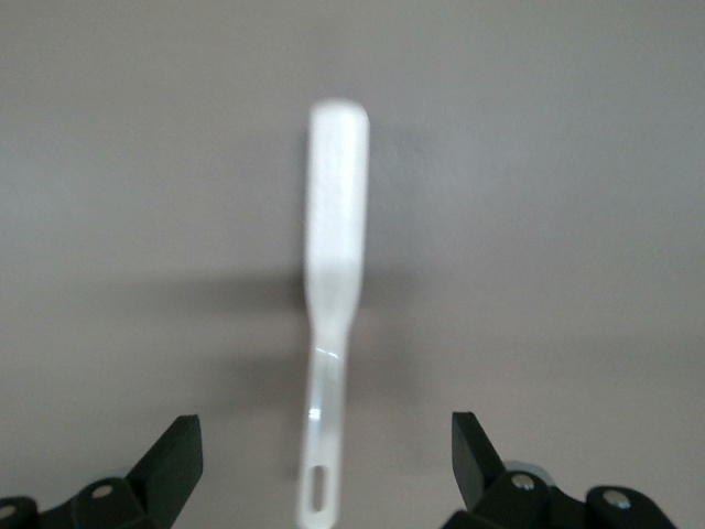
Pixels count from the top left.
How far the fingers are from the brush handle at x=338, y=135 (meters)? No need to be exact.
Distance is 0.18 meters.

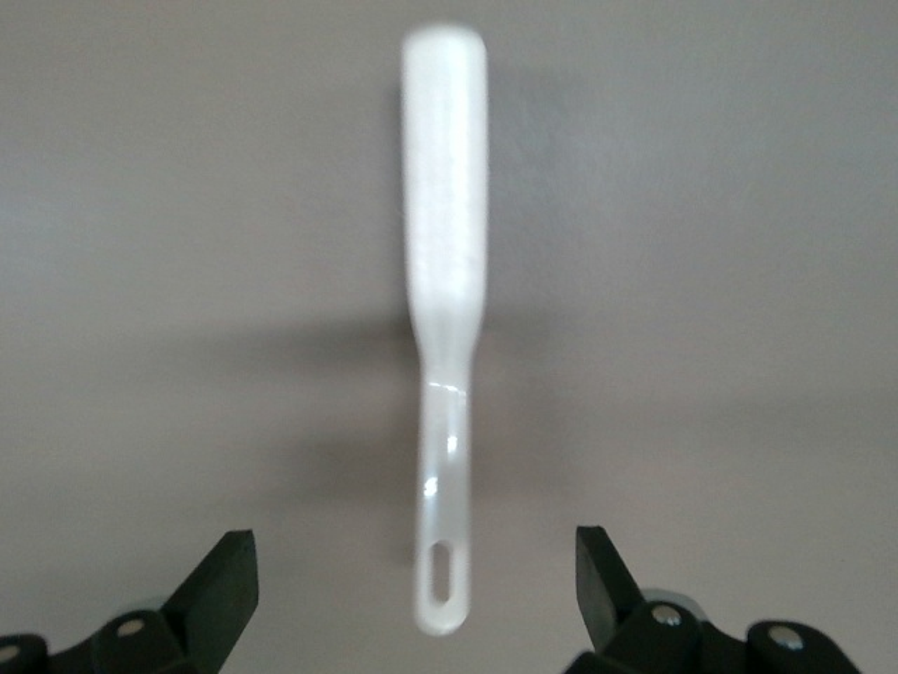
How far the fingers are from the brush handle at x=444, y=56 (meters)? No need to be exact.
Distance is 0.21 meters.

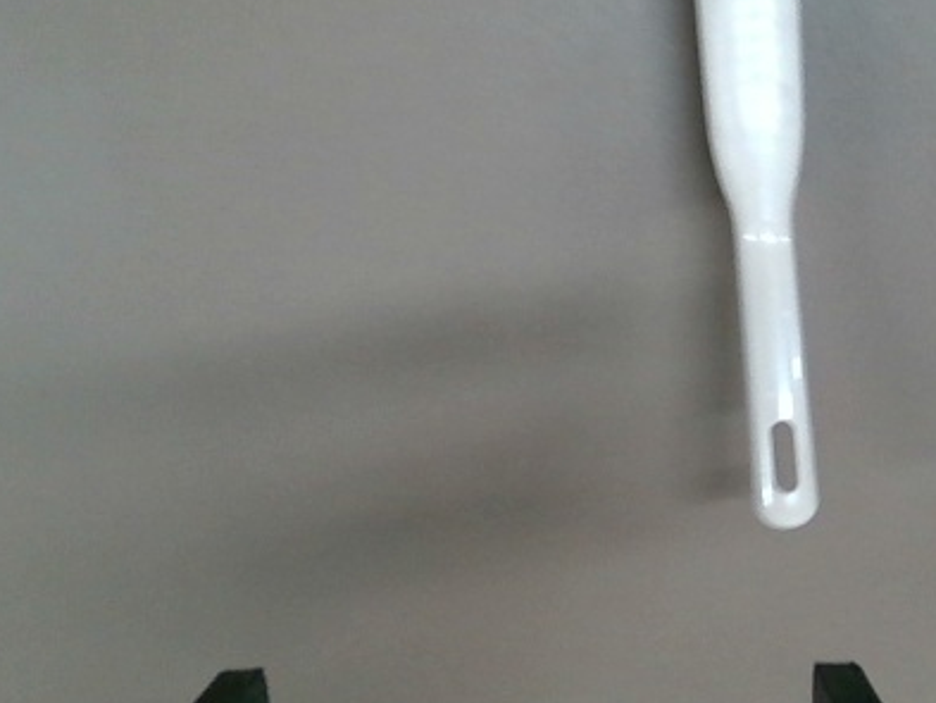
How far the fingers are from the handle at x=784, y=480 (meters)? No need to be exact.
Distance is 0.25 meters.

